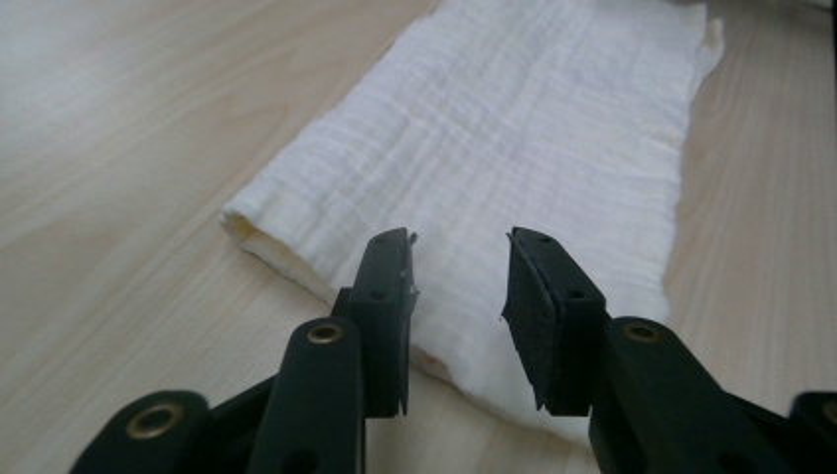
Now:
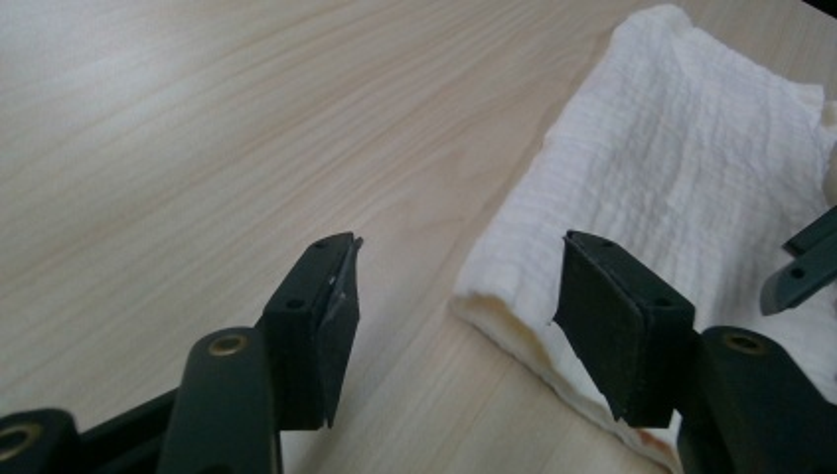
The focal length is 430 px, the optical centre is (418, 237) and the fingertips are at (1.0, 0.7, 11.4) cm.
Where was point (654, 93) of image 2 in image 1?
[504, 14]
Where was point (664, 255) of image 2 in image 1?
[486, 170]
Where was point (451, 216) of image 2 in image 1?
[274, 104]
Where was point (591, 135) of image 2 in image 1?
[411, 55]
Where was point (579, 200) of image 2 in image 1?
[378, 117]
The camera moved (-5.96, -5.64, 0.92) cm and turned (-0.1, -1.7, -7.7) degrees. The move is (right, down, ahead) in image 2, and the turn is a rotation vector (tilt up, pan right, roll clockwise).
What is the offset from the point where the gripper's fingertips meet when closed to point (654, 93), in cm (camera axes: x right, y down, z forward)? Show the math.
In image 1: (504, 14)
Lens distortion: small
Without the rotation = (504, 14) rotated by (0.1, 1.7, 7.7) degrees = (547, 26)
Shift in x = 547 - 654 = -107 px
Pixels from centre = 547 - 418 = 129 px
Depth = (focal length · move right - pixels from centre · move ahead) / shift = (430 · (-5.96) - 129 · 0.92) / (-107) = (-2562.8 - 118.68) / (-107) = -2681.48 / (-107) = 25.1 cm
Right of the camera = (x - centre x) · depth / focal length = (654 - 418) · 25.1 / 430 = 13.8 cm
Down from the camera = (y - centre y) · depth / focal length = (93 - 237) · 25.1 / 430 = -8.4 cm
Offset = (right, down, depth) - fingertips = (13.8, -8.4, 25.1) - (1.0, 0.7, 11.4) = (12.8, -9.1, 13.7) cm
Would the fingertips close on that exact spot? no
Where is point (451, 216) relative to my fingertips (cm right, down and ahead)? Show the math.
In image 1: (274, 104)
Lens distortion: small
Without the rotation = (274, 104) rotated by (0.1, 1.7, 7.7) degrees = (307, 87)
Shift in x = 307 - 451 = -144 px
Pixels from centre = 307 - 418 = -111 px
Depth = (focal length · move right - pixels from centre · move ahead) / shift = (430 · (-5.96) - (-111) · 0.92) / (-144) = (-2562.8 - (-102.12)) / (-144) = -2460.68 / (-144) = 17.1 cm
Right of the camera = (x - centre x) · depth / focal length = (451 - 418) · 17.1 / 430 = 1.3 cm
Down from the camera = (y - centre y) · depth / focal length = (216 - 237) · 17.1 / 430 = -0.8 cm
Offset = (right, down, depth) - fingertips = (1.3, -0.8, 17.1) - (1.0, 0.7, 11.4) = (0.3, -1.5, 5.7) cm
Would the fingertips close on that exact spot? no
